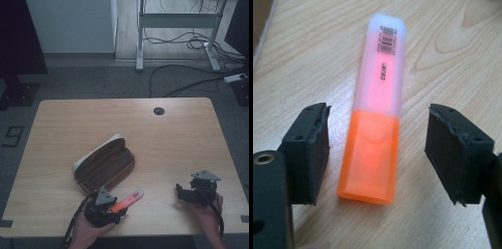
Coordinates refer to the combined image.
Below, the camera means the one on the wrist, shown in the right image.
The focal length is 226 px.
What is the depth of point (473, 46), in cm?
17.3
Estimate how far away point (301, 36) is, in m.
0.148
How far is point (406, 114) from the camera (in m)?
0.133
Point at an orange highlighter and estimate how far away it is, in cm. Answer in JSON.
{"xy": [377, 109], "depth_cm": 11.2}
